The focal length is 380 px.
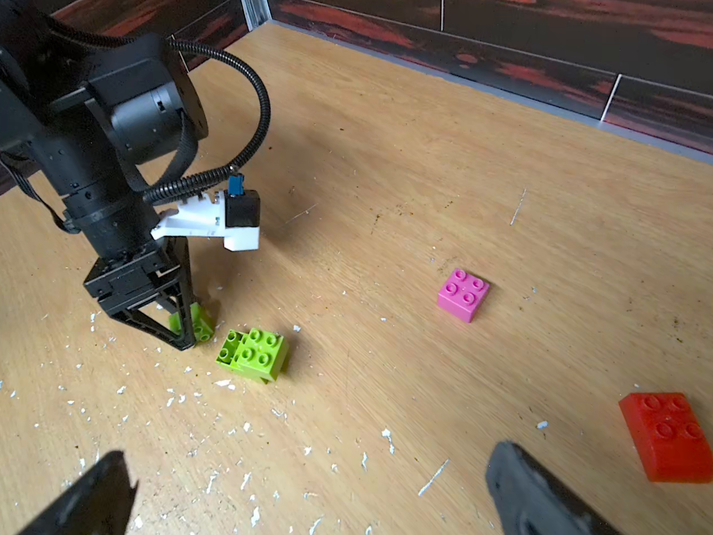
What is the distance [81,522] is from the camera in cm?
7.5

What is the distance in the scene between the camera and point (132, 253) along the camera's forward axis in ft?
0.91

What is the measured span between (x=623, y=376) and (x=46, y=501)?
47.1 cm

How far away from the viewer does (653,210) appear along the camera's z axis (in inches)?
15.68

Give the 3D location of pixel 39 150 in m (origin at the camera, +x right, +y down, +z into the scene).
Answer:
(-0.211, -0.073, 0.220)

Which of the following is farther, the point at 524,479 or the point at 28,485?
the point at 28,485

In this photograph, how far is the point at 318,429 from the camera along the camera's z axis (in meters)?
0.31

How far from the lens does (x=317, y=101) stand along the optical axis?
567 mm

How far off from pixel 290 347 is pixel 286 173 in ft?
0.76

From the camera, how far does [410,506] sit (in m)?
0.28

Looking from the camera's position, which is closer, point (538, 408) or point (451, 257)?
point (538, 408)

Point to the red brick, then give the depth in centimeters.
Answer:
[666,435], 27.2 centimeters

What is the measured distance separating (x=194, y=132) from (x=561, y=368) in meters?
0.32

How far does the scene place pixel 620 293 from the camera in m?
0.35

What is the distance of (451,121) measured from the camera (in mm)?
503

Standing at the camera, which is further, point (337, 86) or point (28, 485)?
point (337, 86)

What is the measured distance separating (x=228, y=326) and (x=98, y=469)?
0.960 ft

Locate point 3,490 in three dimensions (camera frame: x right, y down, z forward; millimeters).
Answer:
(-313, 185, 298)
